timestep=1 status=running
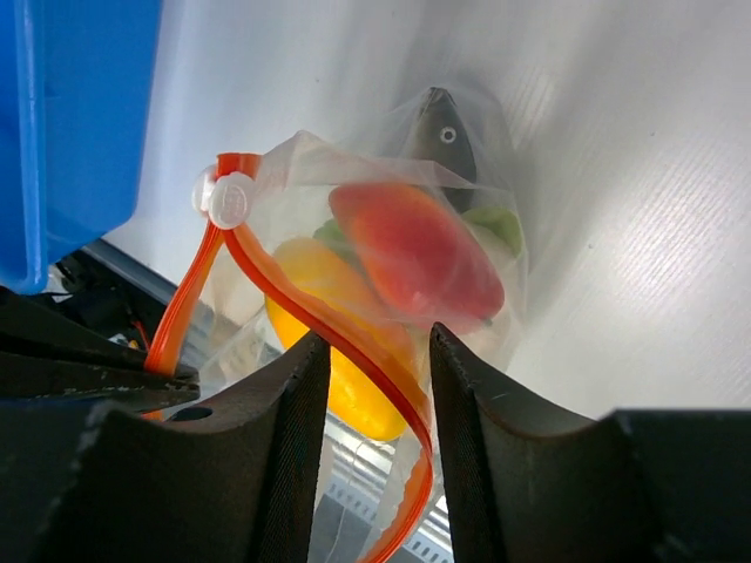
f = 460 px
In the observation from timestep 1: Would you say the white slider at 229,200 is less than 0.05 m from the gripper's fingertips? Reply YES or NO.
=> NO
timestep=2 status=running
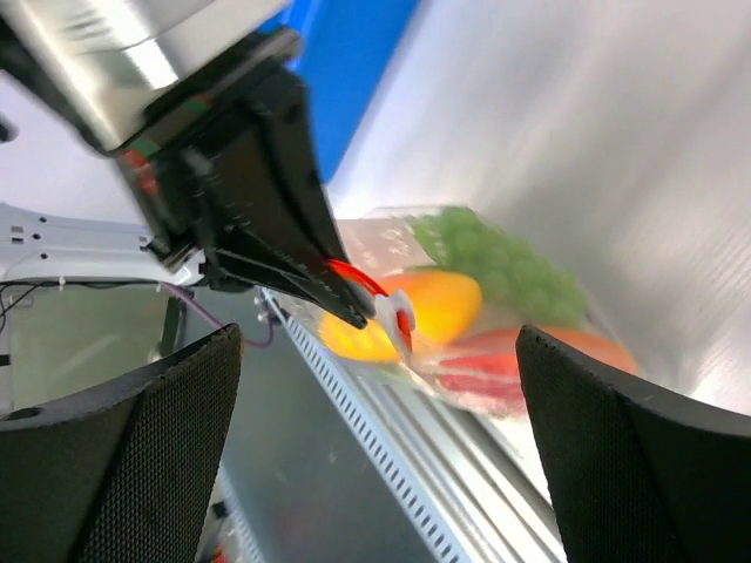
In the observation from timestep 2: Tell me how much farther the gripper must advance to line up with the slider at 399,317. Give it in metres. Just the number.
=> 0.045
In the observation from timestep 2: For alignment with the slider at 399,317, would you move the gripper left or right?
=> right
